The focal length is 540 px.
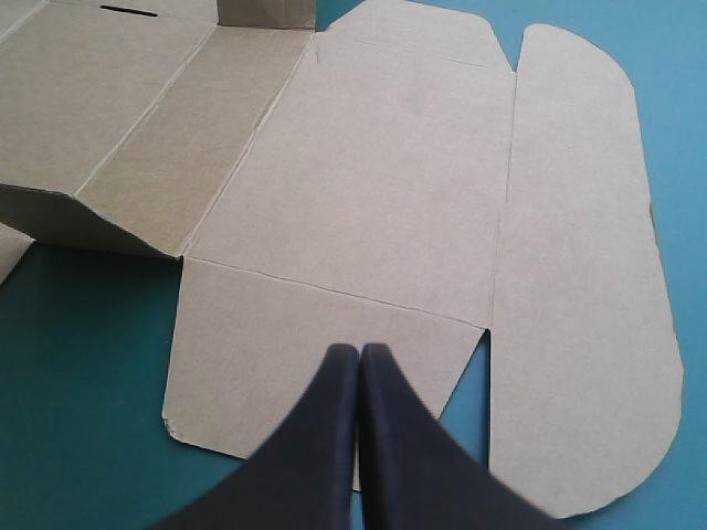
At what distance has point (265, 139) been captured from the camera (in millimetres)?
346

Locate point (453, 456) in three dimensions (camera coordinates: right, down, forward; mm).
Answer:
(14, 31, 77)

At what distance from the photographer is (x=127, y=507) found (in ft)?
0.718

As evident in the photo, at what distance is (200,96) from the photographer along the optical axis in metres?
0.369

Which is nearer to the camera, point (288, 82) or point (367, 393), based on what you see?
point (367, 393)

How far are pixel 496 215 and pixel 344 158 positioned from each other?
0.098 metres

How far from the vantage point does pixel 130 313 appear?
27.3 cm

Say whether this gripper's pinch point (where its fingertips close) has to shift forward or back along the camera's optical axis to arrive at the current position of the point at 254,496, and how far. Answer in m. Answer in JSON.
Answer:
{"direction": "back", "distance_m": 0.057}

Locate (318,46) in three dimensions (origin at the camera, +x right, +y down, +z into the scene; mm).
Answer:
(-25, -145, 413)

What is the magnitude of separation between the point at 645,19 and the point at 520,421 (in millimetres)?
375

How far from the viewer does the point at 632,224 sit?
31.3cm

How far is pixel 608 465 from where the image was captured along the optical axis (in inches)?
9.13

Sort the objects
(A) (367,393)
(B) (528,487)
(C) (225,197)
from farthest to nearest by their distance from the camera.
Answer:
(C) (225,197) > (B) (528,487) > (A) (367,393)

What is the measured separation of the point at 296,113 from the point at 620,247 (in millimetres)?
213

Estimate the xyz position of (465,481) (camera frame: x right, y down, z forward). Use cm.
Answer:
(1.4, 3.1, 7.0)

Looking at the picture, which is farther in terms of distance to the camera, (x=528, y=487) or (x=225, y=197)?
(x=225, y=197)

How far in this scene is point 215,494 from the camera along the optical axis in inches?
2.59

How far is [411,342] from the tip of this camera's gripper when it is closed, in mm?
143

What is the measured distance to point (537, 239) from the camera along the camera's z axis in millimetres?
303

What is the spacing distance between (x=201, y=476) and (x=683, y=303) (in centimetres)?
24.6

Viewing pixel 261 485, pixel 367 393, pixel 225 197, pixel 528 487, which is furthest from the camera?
pixel 225 197

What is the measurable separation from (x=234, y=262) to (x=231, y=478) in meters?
0.221

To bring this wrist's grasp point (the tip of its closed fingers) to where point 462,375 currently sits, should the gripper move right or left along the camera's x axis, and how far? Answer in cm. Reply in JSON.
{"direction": "right", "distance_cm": 5.0}

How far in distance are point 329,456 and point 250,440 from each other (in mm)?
171

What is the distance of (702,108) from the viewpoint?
14.90 inches

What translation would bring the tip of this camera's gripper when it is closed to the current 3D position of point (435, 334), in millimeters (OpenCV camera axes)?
(39, 14, 141)
